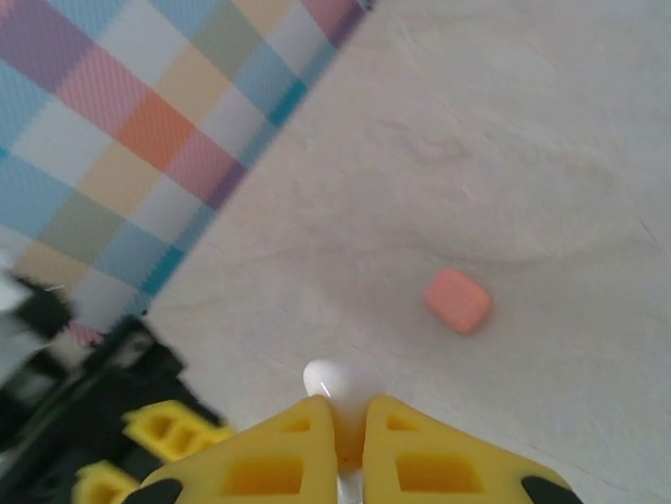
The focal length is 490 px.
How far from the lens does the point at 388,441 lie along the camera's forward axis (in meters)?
0.073

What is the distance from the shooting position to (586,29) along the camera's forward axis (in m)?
0.505

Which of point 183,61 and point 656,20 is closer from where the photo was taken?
point 656,20

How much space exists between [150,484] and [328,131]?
640 mm

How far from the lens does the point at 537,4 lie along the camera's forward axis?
0.562 metres

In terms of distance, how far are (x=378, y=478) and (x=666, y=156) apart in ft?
1.457

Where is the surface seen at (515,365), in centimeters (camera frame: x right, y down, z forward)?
(14.5, 9.2, 39.1)

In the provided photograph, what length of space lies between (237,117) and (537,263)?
0.537m

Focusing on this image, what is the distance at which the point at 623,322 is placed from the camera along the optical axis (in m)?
0.361

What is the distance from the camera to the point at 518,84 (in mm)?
521

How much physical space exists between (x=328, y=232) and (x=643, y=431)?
366mm

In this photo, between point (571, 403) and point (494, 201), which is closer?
point (571, 403)

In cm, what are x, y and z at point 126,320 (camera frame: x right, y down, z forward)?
(-10.1, 3.3, 23.6)

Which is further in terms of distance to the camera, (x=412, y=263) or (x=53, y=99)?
(x=53, y=99)

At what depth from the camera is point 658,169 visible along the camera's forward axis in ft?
1.302

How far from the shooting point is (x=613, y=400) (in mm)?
342

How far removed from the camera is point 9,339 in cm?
15.9

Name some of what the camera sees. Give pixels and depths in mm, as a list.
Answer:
- small salmon-pink case (457, 300): 424 mm
- white earbud (327, 380): 94 mm
